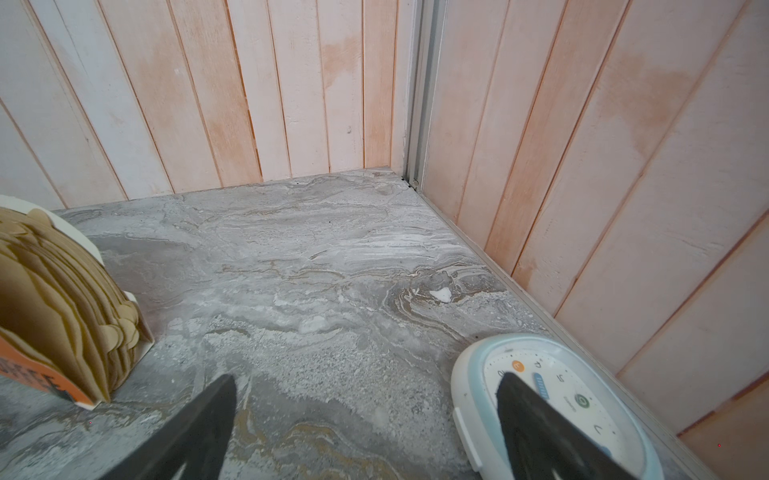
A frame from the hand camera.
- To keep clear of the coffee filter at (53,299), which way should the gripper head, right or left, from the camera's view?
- Right
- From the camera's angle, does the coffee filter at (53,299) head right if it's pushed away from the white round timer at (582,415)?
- No
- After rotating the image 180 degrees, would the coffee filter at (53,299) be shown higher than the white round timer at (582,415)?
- No
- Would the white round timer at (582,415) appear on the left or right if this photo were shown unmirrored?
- Right
